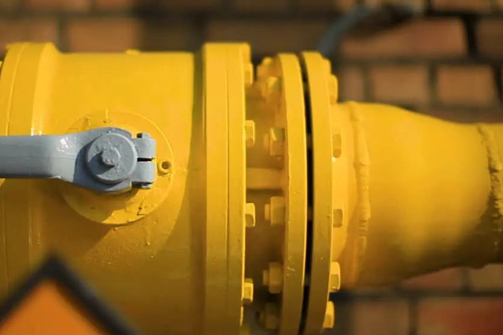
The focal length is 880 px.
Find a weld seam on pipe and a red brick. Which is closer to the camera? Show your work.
Weld seam on pipe: at (360, 181), depth ≈ 101.1 cm
Red brick: at (126, 34), depth ≈ 171.6 cm
Depths: 101.1 < 171.6
Closer: weld seam on pipe
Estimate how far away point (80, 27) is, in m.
1.720
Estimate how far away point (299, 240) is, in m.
0.958
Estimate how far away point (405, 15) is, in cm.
172.5
